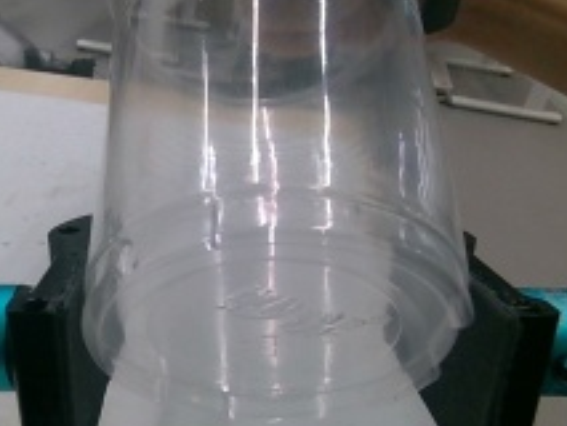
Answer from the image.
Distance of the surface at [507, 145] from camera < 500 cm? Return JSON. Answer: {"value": true}
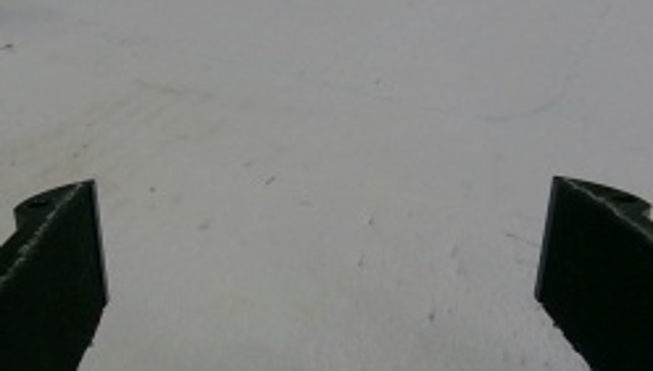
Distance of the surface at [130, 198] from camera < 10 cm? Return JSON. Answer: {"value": false}
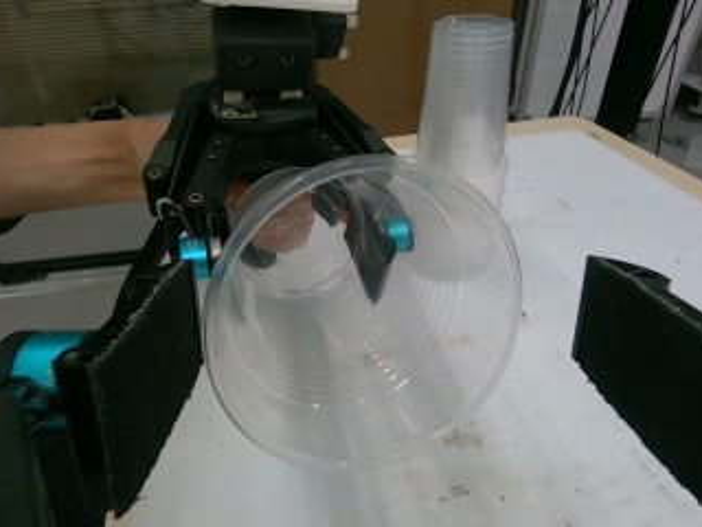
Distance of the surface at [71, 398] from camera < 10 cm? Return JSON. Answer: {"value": true}
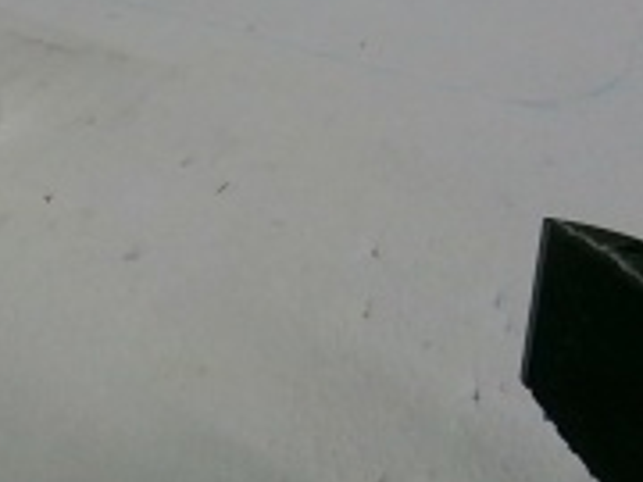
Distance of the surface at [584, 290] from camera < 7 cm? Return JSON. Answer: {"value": false}
